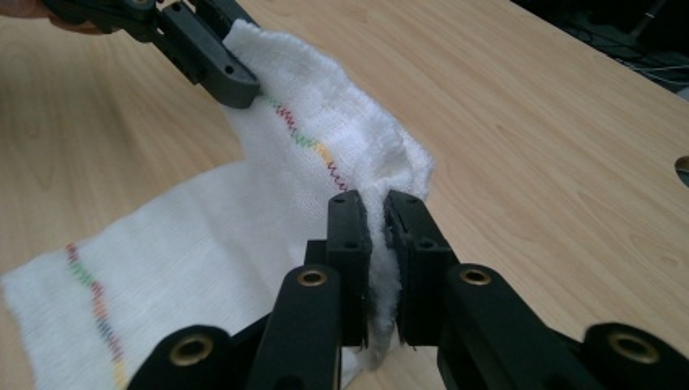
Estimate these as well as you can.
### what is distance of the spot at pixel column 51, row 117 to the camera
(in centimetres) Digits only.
24.5

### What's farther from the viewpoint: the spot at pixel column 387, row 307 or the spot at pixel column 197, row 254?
spot at pixel column 197, row 254

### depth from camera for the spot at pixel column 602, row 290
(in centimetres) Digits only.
20.1

